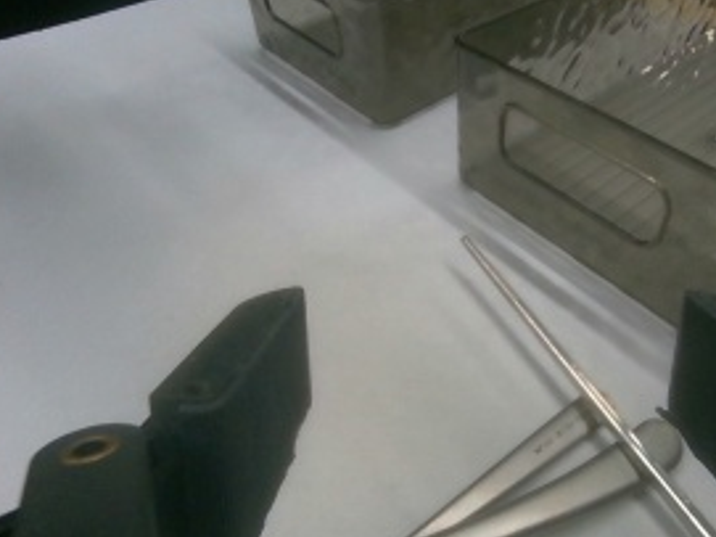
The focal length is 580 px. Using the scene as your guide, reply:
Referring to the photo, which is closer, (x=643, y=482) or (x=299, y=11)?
(x=643, y=482)

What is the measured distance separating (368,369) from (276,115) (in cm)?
19.9

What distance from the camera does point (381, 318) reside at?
245 mm

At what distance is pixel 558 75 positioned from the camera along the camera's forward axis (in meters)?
0.307

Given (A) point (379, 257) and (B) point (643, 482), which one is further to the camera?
(A) point (379, 257)

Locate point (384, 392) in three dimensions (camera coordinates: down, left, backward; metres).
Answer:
(0.048, -0.011, -0.219)

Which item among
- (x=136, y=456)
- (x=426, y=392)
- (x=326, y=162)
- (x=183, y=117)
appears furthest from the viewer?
(x=183, y=117)

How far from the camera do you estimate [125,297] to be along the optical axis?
0.895ft

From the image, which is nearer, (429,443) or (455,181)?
(429,443)

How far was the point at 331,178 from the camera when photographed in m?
0.316

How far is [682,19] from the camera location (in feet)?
1.145

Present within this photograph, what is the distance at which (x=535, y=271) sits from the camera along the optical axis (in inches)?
9.93

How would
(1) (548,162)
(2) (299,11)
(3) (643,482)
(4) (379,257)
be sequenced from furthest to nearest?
(2) (299,11) → (4) (379,257) → (1) (548,162) → (3) (643,482)

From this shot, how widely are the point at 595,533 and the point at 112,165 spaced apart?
0.309 meters

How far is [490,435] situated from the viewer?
201 millimetres

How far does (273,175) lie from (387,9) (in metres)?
0.104

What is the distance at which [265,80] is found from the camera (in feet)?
1.296

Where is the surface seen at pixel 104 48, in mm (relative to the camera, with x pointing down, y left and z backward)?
(-159, 181, -450)

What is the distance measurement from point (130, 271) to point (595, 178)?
21.5 cm

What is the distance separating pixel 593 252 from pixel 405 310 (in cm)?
8.5

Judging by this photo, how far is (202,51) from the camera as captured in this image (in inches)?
17.05

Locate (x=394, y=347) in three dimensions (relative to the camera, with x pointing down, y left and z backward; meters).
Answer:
(0.032, -0.016, -0.234)

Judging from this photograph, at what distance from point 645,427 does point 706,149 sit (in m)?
0.182
